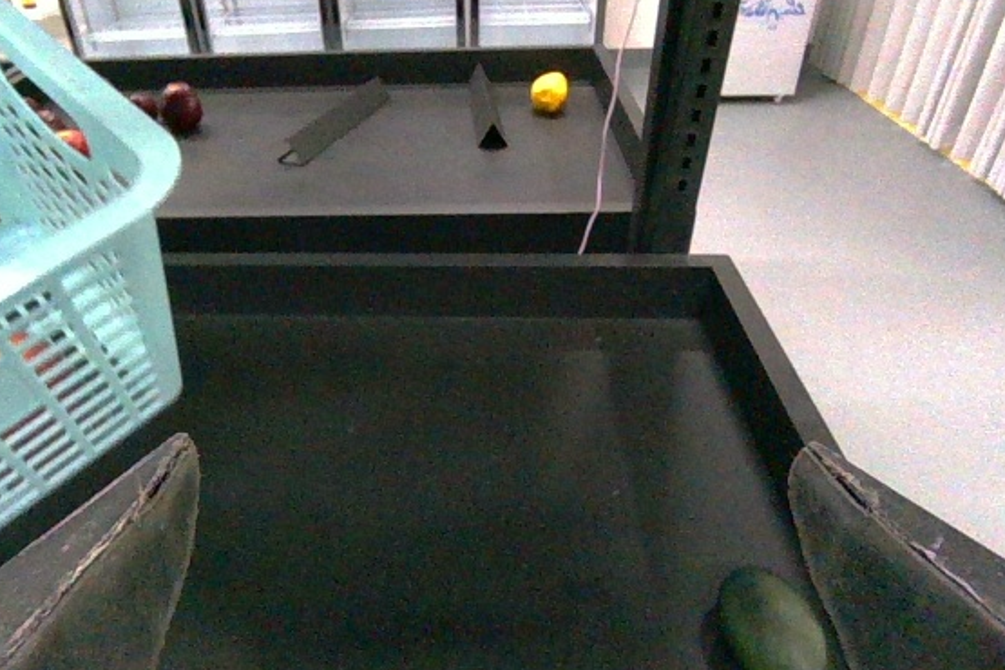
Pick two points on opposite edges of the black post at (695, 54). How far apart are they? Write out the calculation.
Physical size ≈ 6.5 cm
Edges: (659, 46), (726, 61)
Apparent size = √((726 − 659)² + (61 − 46)²) = 69 px
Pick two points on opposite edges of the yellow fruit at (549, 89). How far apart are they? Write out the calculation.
Physical size ≈ 8.4 cm
Edges: (549, 71), (549, 116)
Apparent size = 116 − 71 = 45 px
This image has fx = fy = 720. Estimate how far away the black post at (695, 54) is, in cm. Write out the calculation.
Distance from the camera = focal length × physical size / apparent size = 720 × 6.5 / 69 = 67.8 cm
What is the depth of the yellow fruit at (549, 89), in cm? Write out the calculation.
Distance from the camera = focal length × physical size / apparent size = 720 × 8.4 / 45 = 134.4 cm
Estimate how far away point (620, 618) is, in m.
0.506
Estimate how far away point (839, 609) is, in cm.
8.9
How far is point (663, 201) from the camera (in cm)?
78.6
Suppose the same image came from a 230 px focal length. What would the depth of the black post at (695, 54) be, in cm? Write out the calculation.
Distance from the camera = focal length × physical size / apparent size = 230 × 6.5 / 69 = 21.7 cm
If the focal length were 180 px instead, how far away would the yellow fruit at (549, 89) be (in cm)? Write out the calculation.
Distance from the camera = focal length × physical size / apparent size = 180 × 8.4 / 45 = 33.6 cm
